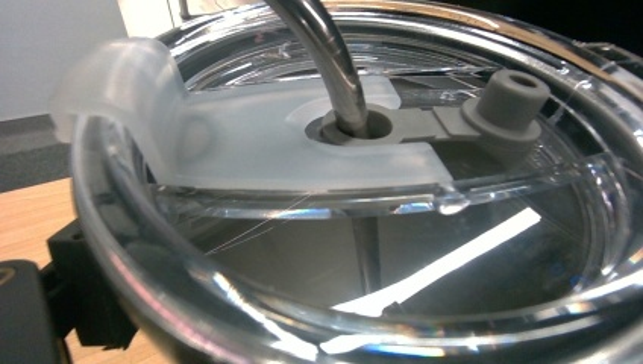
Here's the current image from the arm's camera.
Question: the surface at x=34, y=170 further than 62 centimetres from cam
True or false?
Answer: True.

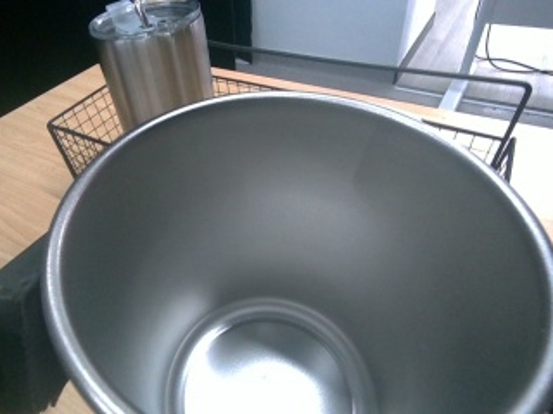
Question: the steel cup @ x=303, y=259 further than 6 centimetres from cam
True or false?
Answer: True.

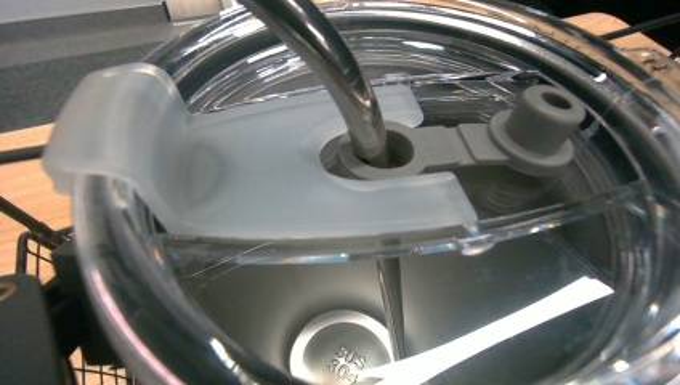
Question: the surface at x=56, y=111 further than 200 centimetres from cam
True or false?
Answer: False.

